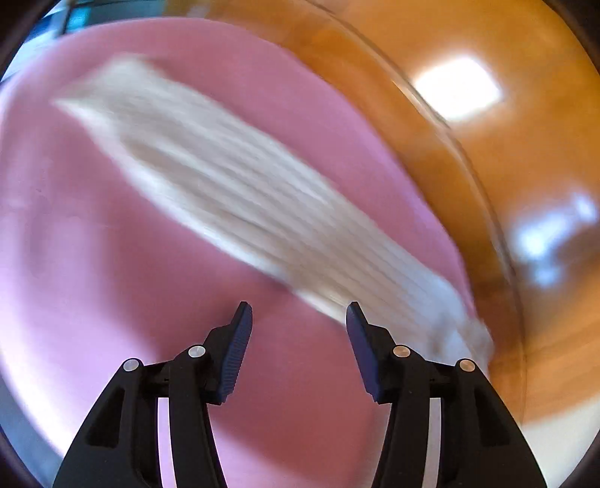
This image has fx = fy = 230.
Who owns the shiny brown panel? The photo can't tell who owns it.
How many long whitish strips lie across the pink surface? Just one
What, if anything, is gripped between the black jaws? Nothing is gripped; the jaws are open and apart.
Distance of pixel x=121, y=205 from the lens? No need to be exact. I'd estimate 0.10 m.
Which sits in front relative to the camera, pixel x=465, y=116 or the spot at x=240, y=195? Looks like the spot at x=240, y=195.
